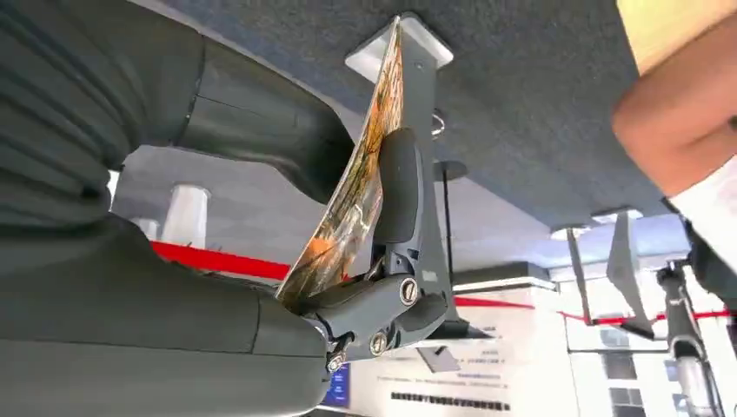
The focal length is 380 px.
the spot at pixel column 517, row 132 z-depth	2.00 metres
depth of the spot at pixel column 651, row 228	3.64 metres
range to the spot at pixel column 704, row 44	0.38 metres
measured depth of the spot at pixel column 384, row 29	1.31 metres
